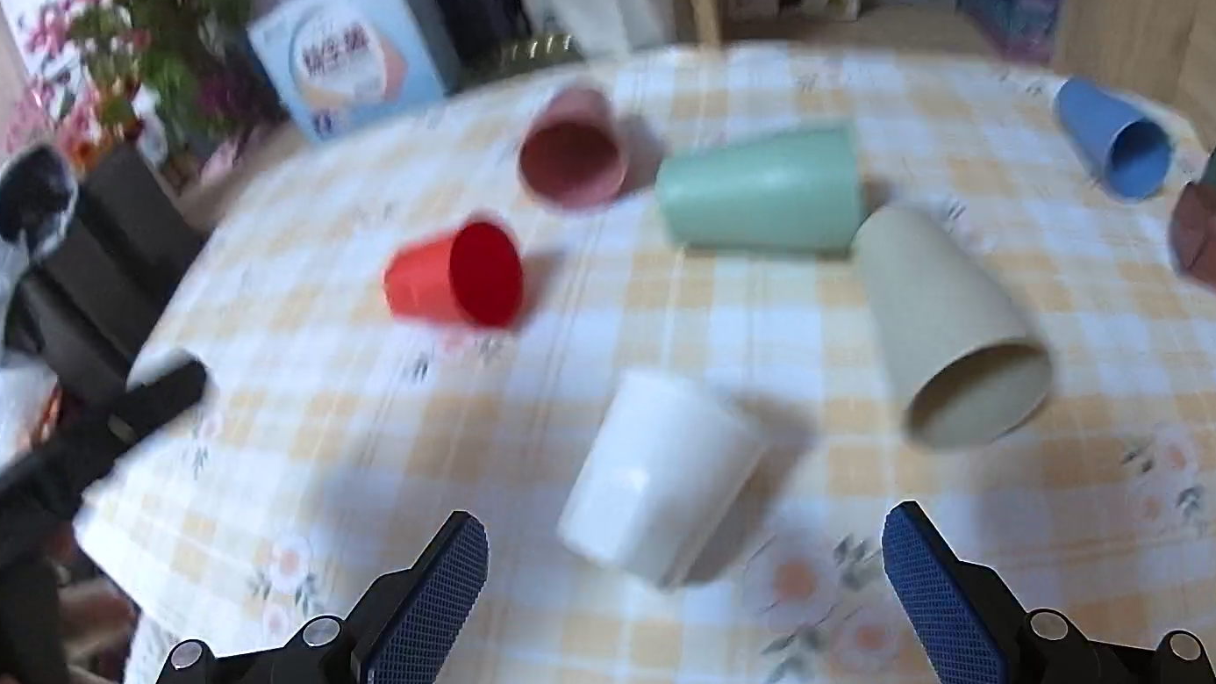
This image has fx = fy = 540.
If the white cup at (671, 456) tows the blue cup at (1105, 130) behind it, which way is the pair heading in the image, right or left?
left
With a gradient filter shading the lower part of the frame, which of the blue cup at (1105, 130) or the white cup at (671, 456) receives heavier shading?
the white cup
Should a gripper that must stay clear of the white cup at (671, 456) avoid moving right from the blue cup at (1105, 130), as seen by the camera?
no
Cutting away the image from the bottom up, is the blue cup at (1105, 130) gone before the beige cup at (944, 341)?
no
